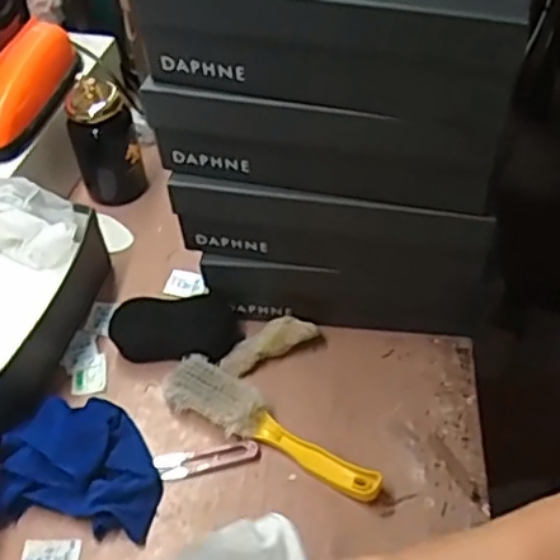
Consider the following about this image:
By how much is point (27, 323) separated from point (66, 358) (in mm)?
56

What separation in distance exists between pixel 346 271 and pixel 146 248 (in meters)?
0.276

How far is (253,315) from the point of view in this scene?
817mm

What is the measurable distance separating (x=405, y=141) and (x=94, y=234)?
40.4cm

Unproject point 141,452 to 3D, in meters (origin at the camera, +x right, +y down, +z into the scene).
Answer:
(-0.131, 0.163, 0.730)

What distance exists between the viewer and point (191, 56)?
59.7 centimetres

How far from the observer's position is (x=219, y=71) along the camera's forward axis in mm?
599

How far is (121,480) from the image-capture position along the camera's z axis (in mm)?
694

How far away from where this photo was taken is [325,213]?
0.680 m

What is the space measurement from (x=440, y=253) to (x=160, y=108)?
0.283 meters

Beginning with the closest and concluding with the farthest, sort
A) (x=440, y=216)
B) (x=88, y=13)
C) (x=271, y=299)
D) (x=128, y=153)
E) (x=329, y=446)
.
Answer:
(x=440, y=216)
(x=329, y=446)
(x=271, y=299)
(x=128, y=153)
(x=88, y=13)

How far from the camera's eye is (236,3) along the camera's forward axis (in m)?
0.541

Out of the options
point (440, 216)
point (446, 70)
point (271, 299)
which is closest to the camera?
point (446, 70)

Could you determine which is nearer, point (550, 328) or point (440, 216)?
point (440, 216)

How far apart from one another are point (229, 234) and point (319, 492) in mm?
254

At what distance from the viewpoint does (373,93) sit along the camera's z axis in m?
0.565

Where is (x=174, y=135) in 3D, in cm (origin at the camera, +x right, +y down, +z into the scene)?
(-9.3, -12.8, 65.9)

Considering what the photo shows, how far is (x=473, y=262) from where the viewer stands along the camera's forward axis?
694mm

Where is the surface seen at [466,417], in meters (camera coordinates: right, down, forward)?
(0.179, 0.131, 0.733)

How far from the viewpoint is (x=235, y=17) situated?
0.548 meters

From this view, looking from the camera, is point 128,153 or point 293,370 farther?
point 128,153

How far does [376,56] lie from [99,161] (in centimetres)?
47.4

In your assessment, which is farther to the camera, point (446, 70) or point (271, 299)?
point (271, 299)
